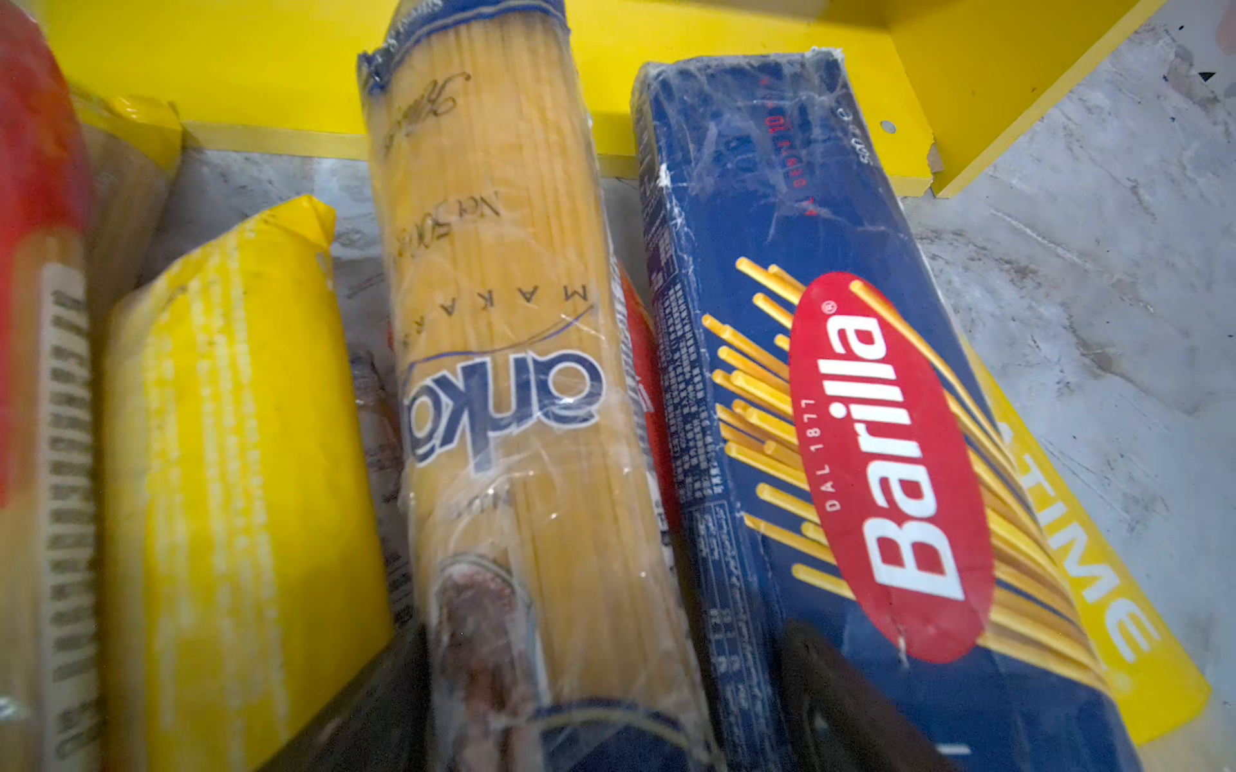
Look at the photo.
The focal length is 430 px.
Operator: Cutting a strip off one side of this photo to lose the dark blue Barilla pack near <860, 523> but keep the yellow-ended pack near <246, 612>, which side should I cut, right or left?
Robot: right
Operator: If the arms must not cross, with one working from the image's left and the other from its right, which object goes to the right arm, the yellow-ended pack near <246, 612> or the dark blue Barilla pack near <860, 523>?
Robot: the dark blue Barilla pack
